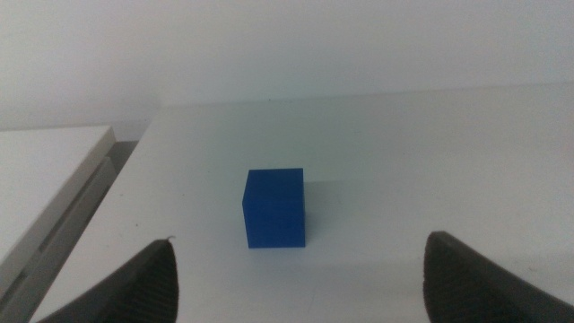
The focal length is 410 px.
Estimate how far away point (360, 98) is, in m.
0.620
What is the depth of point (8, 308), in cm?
35.3
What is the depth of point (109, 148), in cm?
56.0
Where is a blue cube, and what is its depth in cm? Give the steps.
Position in the image: (273, 201)
Edges: (272, 170), (274, 247)
Span in the image = √((274 − 272)² + (247 − 170)²) = 77 px
Physical span ≈ 6.7 cm
Distance = focal length × physical span ÷ span in the image = 410 × 6.7 ÷ 77 = 35.7 cm
